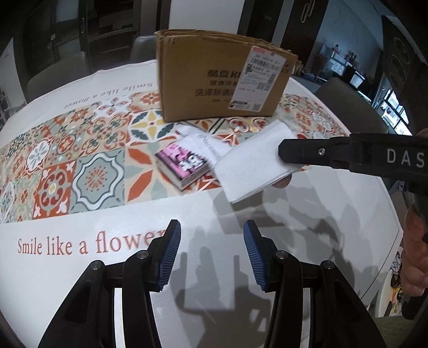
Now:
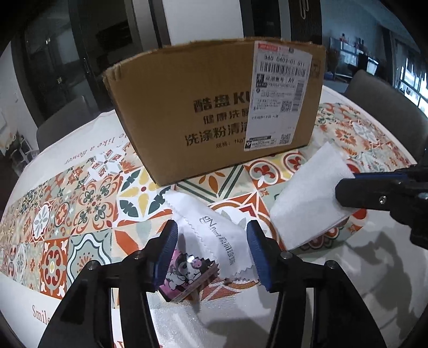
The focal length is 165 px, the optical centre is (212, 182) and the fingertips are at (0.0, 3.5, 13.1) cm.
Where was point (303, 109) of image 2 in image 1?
[272, 91]
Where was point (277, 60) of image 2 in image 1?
[262, 58]
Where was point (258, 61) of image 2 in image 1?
[251, 56]
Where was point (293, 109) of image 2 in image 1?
[265, 89]
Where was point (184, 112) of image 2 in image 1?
[200, 74]
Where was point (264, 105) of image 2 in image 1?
[247, 82]
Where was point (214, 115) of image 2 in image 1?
[217, 81]
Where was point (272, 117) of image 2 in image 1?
[251, 90]
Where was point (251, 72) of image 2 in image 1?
[245, 61]
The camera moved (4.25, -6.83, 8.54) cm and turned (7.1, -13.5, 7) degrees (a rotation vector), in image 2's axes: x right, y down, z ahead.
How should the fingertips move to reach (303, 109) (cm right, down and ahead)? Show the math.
In image 1: (272, 91)
Lens distortion: too large to triangulate
Estimated depth ≈ 16.7 cm
Right of the camera ≈ 11.4 cm
Down from the camera ≈ -9.0 cm
From the fingertips = (right, down, depth) − fingertips = (11.4, -9.0, 16.7) − (0.0, 3.5, 13.1) = (11.4, -12.5, 3.6) cm
Between the fingers? no
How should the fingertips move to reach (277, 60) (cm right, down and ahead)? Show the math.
In image 1: (262, 58)
Lens distortion: too large to triangulate
Estimated depth ≈ 11.6 cm
Right of the camera ≈ 6.3 cm
Down from the camera ≈ -11.6 cm
From the fingertips = (right, down, depth) − fingertips = (6.3, -11.6, 11.6) − (0.0, 3.5, 13.1) = (6.3, -15.1, -1.5) cm
Between the fingers? no
